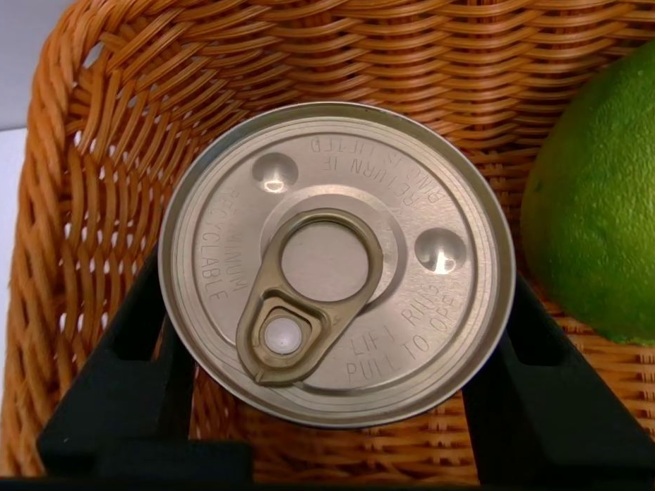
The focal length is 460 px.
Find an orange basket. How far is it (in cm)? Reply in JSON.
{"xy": [173, 58], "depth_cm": 14.3}
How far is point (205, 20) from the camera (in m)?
0.135
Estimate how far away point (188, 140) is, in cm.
16.4
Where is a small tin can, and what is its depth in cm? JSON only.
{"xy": [336, 248], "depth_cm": 8.5}
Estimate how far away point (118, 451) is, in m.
0.064
